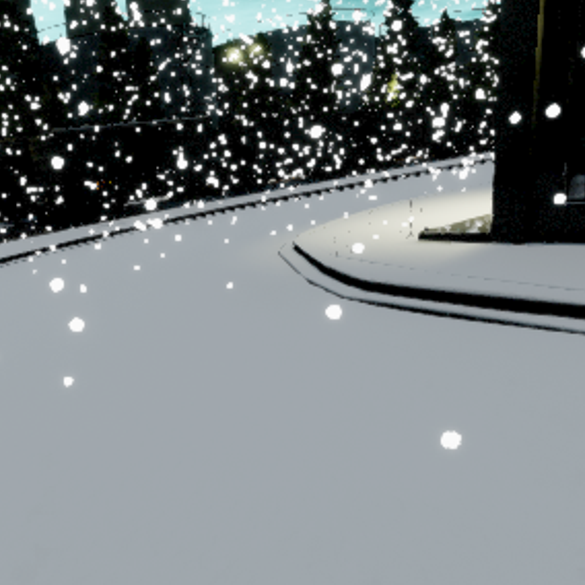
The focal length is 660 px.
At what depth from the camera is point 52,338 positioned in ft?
36.6

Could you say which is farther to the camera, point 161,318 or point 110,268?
point 110,268

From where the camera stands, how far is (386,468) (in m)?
5.61

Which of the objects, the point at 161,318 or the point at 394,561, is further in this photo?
the point at 161,318

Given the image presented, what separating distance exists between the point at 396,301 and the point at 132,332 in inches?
172

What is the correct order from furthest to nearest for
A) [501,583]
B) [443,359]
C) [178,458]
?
[443,359] → [178,458] → [501,583]

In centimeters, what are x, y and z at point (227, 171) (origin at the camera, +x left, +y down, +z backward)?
(440, -729, -4327)

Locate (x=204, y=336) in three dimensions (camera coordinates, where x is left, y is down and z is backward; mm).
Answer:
(1416, 714, -10437)

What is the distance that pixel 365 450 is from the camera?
5992 mm

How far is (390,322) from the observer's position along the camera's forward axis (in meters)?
10.4

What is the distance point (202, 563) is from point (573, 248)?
11145mm

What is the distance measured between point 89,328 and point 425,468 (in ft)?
25.7

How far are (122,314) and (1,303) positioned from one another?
455 centimetres

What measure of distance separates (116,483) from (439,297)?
6857 millimetres

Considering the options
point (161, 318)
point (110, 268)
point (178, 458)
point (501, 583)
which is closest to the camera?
point (501, 583)

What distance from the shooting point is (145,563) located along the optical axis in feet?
13.9

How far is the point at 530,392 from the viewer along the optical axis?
7223mm

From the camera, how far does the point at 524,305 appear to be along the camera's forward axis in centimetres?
1002

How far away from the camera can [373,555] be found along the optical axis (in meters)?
4.34

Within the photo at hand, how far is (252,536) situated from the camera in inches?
179

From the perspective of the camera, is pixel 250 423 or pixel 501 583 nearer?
pixel 501 583

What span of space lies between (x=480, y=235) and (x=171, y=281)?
6.83 metres

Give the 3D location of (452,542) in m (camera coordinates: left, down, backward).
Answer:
(-1.04, 1.68, -4.47)
